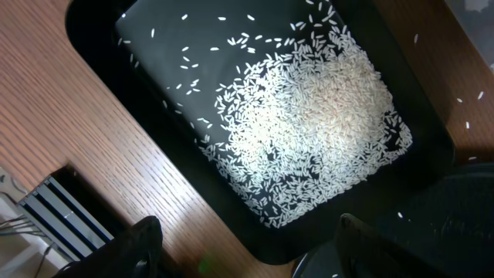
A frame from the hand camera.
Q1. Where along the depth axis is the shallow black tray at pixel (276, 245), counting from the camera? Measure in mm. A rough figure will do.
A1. Roughly 248mm.

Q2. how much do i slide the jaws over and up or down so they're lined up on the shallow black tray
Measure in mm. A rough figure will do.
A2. Roughly 29mm right and 131mm down.

